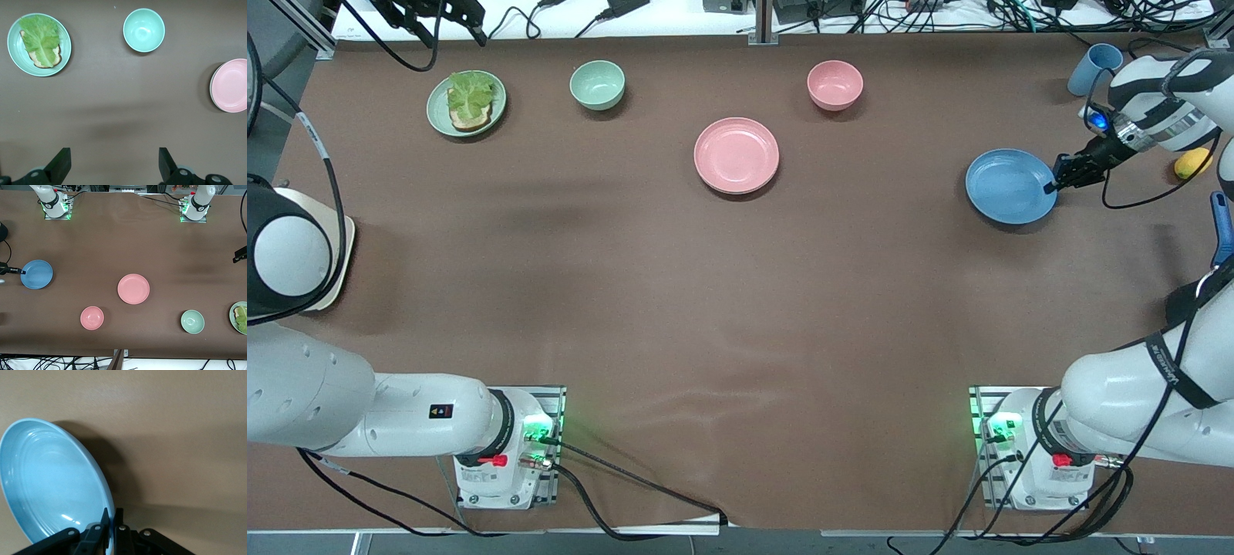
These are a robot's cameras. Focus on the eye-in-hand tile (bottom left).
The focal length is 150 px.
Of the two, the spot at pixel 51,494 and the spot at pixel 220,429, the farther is the spot at pixel 51,494.
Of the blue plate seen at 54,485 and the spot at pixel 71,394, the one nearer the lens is the spot at pixel 71,394.
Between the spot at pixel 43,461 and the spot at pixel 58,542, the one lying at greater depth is the spot at pixel 43,461.
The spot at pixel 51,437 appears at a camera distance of 16.5 cm.
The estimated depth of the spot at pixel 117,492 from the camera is 17.1 cm.
